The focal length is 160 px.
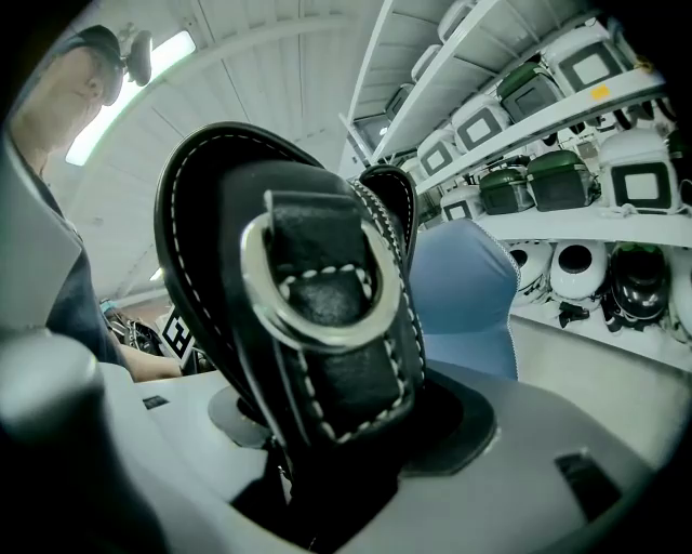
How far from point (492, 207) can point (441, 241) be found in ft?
2.36

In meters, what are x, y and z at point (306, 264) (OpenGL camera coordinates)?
(-0.018, 0.006, -0.073)

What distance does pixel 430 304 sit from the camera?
0.57 m

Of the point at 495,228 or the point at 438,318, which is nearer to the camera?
the point at 438,318

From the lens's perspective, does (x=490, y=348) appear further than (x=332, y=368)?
Yes

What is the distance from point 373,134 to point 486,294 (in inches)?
217.68

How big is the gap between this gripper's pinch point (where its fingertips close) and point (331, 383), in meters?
0.04

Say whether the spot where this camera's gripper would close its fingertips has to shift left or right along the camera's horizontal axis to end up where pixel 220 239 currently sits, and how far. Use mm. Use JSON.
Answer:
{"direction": "left", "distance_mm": 54}

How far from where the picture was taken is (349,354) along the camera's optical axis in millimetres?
69

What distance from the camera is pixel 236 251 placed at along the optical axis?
0.216ft

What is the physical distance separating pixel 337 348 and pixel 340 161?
430.3cm

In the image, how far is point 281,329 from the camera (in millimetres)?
63

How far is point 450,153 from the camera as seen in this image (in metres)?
0.70

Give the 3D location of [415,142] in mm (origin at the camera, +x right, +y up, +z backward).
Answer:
(597, 1170, -1120)

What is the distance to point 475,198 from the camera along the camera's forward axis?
2.791 ft

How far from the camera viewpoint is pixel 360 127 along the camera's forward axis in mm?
4078

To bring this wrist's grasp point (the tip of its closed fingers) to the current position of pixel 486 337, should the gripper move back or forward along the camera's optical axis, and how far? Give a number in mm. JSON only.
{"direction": "forward", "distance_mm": 340}

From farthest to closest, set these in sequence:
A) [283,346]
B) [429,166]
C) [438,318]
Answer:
[429,166], [438,318], [283,346]

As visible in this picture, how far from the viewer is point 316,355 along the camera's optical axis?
6.6 centimetres

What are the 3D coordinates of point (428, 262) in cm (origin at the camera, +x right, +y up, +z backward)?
(28.8, 5.2, -53.9)

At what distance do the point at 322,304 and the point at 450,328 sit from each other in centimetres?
66.0

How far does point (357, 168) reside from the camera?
14.060 ft

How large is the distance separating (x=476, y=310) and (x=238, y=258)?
63.8cm

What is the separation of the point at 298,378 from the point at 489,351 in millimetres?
621

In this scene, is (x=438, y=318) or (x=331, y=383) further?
(x=438, y=318)

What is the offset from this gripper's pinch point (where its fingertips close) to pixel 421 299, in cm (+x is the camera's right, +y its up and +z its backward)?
(29.1, -3.2, -48.4)

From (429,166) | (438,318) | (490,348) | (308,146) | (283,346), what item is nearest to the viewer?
(283,346)
